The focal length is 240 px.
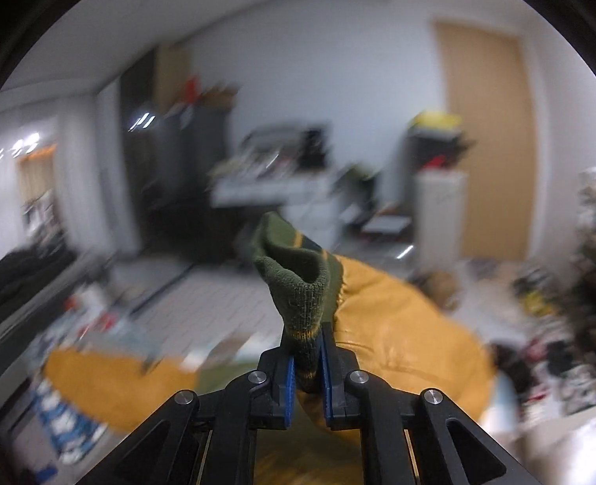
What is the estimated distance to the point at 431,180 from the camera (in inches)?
46.64

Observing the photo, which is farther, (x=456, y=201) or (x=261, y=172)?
(x=261, y=172)

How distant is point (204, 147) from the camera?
1760mm

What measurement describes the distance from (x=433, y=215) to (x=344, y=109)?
1.026m

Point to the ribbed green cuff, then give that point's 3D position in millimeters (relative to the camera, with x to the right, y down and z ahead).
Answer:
(301, 290), at (1, 17, 86)

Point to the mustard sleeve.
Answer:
(399,336)

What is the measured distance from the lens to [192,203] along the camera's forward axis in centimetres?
186.2

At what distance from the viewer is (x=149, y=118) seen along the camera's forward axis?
5.781ft

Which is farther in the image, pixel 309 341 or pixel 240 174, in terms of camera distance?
pixel 240 174

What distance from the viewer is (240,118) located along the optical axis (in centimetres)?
190.6

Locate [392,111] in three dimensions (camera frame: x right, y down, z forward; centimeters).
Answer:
(68.3, -97.8, 152.3)

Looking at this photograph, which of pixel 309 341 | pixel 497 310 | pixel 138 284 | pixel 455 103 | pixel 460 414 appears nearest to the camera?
pixel 460 414

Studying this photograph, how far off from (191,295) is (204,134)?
4.144 feet

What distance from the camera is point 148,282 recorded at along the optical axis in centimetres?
191.2

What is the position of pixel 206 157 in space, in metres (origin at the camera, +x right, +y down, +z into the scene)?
(-0.735, -0.693, 1.800)

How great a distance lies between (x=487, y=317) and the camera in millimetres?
1019

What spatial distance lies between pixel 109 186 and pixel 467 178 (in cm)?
362.9

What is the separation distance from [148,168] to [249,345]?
2.192m

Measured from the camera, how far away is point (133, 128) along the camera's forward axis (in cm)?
187.5
